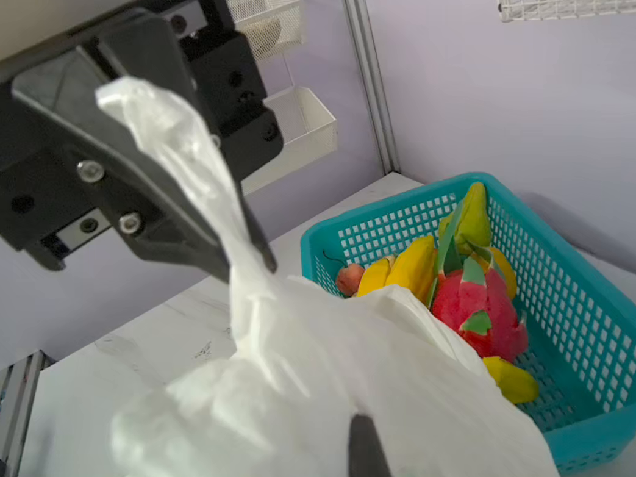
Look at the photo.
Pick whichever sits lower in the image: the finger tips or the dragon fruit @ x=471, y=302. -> the finger tips
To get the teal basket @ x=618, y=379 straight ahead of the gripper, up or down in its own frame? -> down
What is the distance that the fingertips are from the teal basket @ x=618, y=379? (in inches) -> approximately 13.0 in
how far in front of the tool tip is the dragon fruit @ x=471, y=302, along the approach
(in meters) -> approximately 0.232 m
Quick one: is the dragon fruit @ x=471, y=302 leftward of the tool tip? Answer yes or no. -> no
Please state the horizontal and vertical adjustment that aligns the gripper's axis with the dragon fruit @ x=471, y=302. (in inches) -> 4.8 in to the right and 6.1 in down
